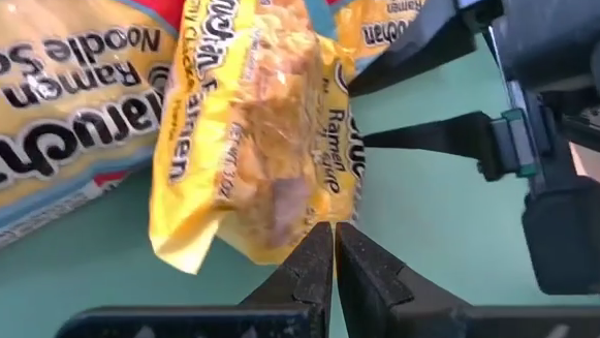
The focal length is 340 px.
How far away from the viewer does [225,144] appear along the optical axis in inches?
3.62

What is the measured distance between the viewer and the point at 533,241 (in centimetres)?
12.2

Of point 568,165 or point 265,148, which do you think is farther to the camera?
point 568,165

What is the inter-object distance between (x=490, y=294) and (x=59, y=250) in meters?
0.294

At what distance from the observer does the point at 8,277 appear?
0.110 metres

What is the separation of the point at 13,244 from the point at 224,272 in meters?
0.077

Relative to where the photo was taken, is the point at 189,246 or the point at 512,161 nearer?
the point at 189,246

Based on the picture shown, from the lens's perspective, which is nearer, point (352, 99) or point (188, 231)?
point (188, 231)

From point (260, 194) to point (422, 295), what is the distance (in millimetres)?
53

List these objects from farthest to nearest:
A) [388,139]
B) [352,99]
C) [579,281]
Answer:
[352,99], [388,139], [579,281]

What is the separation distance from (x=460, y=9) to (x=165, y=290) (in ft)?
0.547

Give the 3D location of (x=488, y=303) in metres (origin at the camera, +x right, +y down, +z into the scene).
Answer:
(0.153, 0.108, 0.263)

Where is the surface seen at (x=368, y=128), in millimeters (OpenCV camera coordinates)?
(47, -28, 233)

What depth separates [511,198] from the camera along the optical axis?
33.3 centimetres

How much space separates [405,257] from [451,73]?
0.663 ft

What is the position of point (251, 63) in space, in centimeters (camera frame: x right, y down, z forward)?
(-1.5, -3.2, 10.2)

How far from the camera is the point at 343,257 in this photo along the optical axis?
0.087 metres

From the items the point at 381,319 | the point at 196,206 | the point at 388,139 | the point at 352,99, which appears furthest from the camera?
the point at 352,99

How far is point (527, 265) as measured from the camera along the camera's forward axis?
31.9 centimetres

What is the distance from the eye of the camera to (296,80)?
0.109 metres

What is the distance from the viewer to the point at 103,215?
131mm

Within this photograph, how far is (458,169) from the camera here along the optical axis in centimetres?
28.9

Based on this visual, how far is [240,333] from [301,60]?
0.094m
